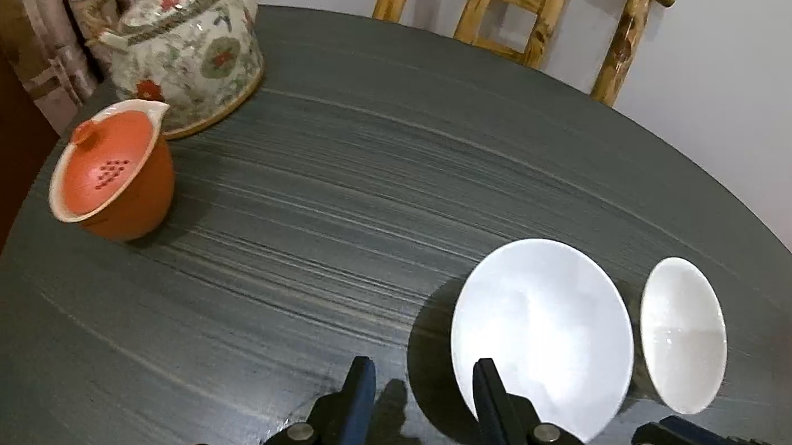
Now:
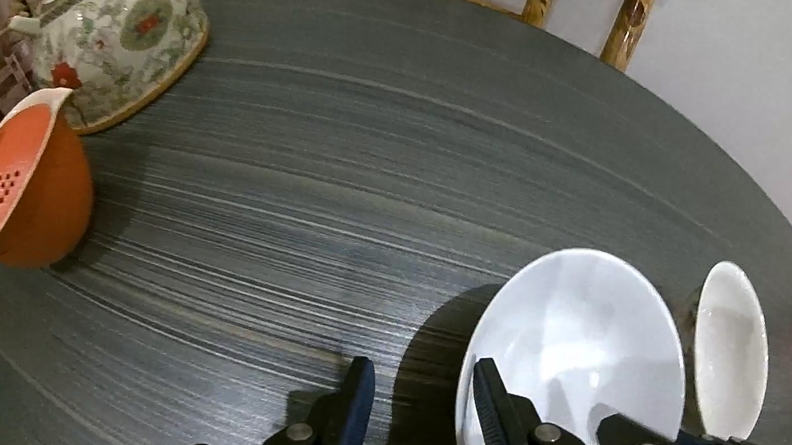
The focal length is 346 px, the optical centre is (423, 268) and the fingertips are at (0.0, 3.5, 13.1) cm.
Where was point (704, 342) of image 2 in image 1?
[653, 326]
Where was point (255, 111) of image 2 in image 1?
[301, 134]
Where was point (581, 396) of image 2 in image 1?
[547, 376]
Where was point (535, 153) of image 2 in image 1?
[525, 177]
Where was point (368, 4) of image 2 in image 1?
[390, 49]
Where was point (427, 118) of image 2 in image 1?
[436, 148]
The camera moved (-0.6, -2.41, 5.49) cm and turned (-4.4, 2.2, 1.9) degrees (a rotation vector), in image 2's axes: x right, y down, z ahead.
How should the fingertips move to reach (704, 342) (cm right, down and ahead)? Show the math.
Same point in image 1: (653, 326)
Lens distortion: too large to triangulate
Depth ≈ 16.3 cm
Right of the camera ≈ 18.0 cm
Down from the camera ≈ 4.7 cm
From the fingertips = (right, down, depth) − fingertips = (18.0, 4.7, 16.3) − (0.0, 3.5, 13.1) = (18.0, 1.2, 3.2) cm
Would the fingertips close on that exact spot? no
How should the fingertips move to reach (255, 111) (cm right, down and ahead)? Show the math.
Same point in image 1: (301, 134)
Lens distortion: too large to triangulate
Depth ≈ 16.0 cm
Right of the camera ≈ -9.3 cm
Down from the camera ≈ -8.7 cm
From the fingertips = (right, down, depth) − fingertips = (-9.3, -8.7, 16.0) − (0.0, 3.5, 13.1) = (-9.3, -12.2, 2.9) cm
Would the fingertips close on that exact spot? no
